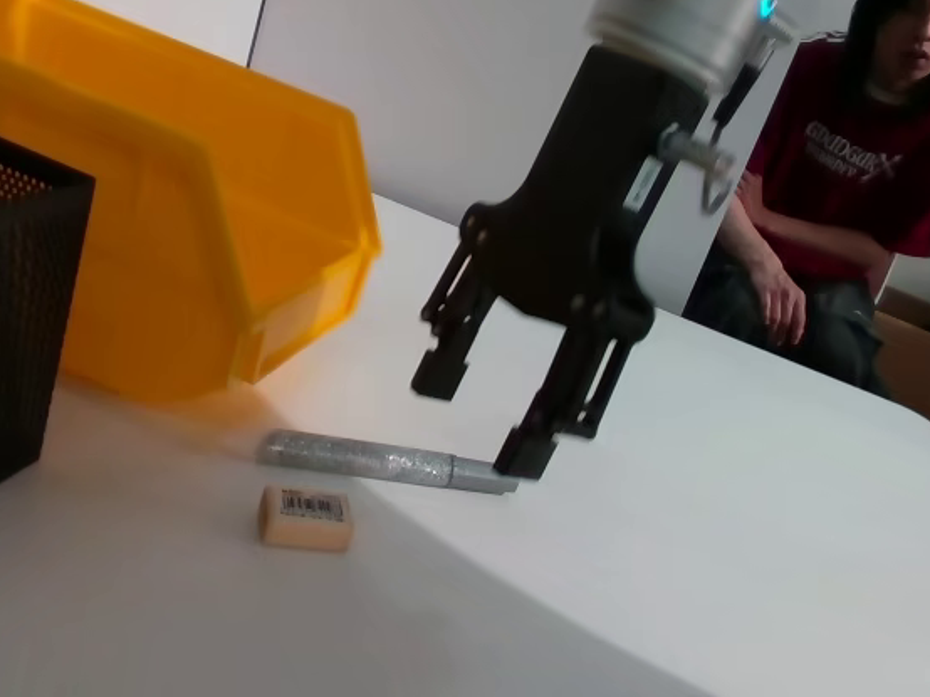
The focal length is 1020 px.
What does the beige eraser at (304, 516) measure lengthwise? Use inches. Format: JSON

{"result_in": 1.4}

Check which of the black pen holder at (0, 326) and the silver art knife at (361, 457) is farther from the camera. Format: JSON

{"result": "silver art knife"}

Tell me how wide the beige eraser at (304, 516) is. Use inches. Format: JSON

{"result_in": 0.8}

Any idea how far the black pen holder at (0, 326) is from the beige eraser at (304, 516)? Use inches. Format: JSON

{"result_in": 4.8}

